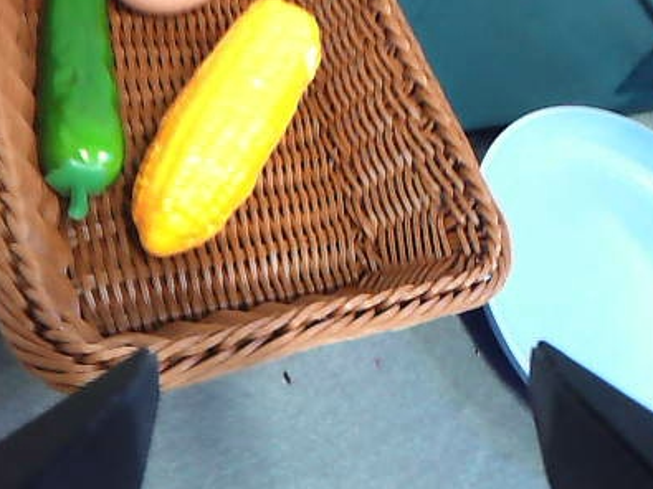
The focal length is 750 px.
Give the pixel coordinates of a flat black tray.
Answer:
[516,5]

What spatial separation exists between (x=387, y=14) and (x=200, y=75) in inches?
4.00

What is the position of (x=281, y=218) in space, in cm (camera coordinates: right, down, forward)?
(-2.0, -1.2, 34.4)

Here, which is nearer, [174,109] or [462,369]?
[174,109]

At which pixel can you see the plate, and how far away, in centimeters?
(632, 268), 42.7 centimeters

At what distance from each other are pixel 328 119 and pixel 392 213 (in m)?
0.063

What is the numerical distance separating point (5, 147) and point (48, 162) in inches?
1.37

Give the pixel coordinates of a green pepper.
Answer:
(78,55)

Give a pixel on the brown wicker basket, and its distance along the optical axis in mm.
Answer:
(417,237), 338 mm

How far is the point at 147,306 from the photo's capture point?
303 mm

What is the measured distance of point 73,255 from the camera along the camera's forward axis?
11.82 inches

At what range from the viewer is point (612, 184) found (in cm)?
45.4

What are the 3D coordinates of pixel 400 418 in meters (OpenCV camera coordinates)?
(0.033, 0.076, 0.334)

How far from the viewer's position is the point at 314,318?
0.874 feet

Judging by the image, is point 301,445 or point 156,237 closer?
point 156,237

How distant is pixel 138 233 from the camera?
0.315 metres

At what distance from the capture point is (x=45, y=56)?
0.310m

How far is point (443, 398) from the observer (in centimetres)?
34.6

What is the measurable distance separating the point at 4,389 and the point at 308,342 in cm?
11.2

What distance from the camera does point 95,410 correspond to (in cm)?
10.1

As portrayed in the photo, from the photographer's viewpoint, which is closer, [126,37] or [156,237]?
[156,237]

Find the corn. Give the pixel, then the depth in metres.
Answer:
[227,124], 0.299 metres
